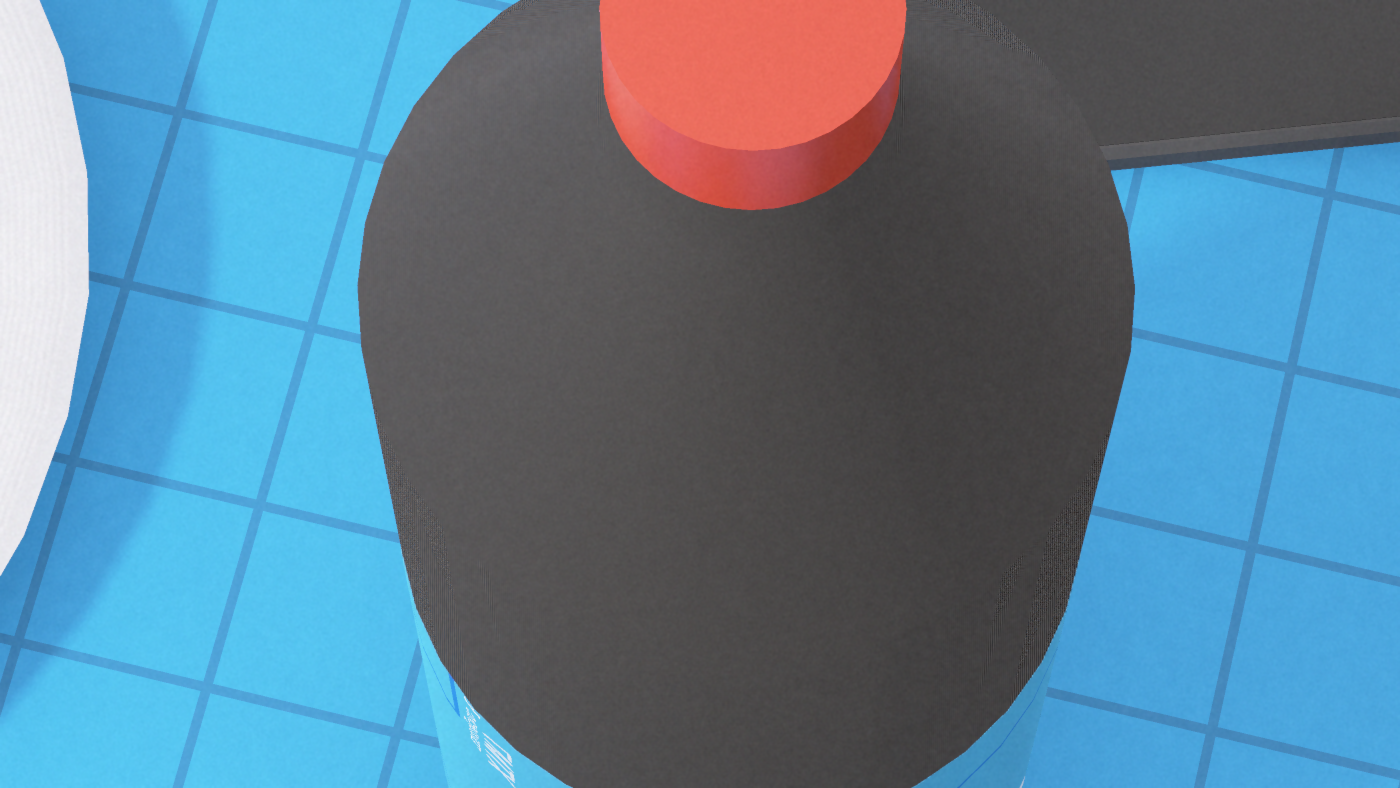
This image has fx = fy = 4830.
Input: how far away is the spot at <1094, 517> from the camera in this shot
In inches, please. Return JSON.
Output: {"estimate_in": 30.8}
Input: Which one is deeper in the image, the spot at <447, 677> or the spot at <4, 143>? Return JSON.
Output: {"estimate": "spot at <4, 143>"}
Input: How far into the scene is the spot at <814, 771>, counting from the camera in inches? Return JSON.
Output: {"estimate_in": 22.9}
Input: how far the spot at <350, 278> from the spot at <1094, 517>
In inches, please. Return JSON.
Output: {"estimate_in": 5.0}
